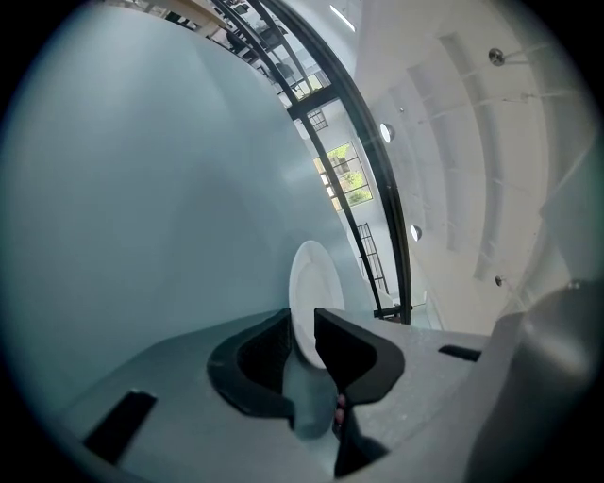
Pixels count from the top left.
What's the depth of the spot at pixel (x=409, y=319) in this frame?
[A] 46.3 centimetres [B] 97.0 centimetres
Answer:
B
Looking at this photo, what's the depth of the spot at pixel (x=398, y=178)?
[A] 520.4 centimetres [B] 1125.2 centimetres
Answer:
A
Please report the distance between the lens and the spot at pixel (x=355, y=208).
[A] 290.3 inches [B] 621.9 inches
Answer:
A
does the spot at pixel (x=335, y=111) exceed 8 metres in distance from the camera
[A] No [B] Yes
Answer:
A
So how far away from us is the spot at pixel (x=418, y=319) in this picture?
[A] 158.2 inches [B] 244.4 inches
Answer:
A
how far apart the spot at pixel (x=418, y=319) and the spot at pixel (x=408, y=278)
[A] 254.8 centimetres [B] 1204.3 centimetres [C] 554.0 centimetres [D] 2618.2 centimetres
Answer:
C
